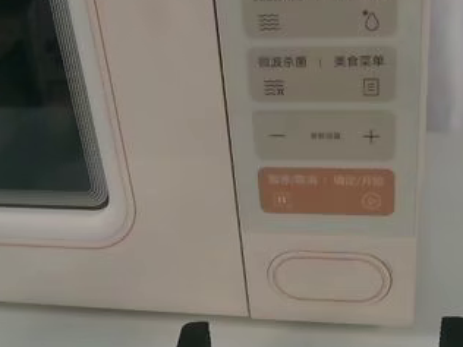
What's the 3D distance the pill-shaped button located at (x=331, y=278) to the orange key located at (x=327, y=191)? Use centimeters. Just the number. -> 4.7
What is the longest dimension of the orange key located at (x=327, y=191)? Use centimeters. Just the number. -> 5.7
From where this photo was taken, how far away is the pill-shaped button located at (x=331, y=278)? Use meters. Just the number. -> 0.267
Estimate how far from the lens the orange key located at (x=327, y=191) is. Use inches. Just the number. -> 9.7
